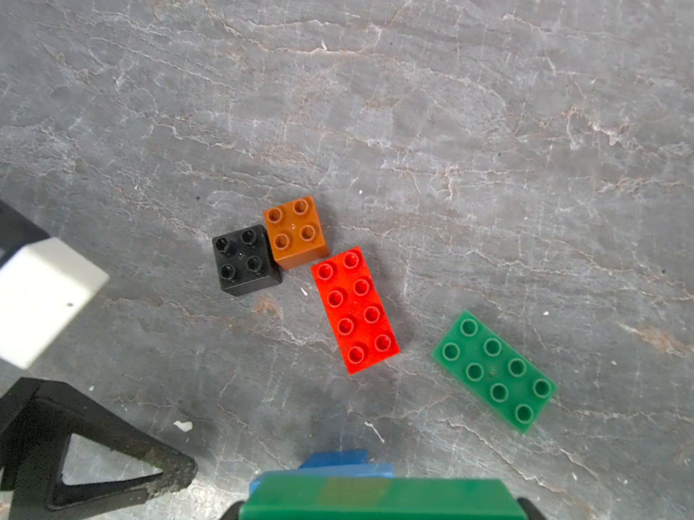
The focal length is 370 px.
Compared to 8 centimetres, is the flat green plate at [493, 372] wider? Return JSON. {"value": false}
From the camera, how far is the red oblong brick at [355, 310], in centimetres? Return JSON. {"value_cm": 21.1}
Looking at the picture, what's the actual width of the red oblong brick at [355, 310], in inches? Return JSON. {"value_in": 1.2}
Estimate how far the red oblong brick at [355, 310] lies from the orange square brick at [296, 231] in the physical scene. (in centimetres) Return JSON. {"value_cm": 5.7}
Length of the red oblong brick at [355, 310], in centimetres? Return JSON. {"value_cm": 6.3}
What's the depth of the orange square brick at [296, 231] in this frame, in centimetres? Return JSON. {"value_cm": 22.0}
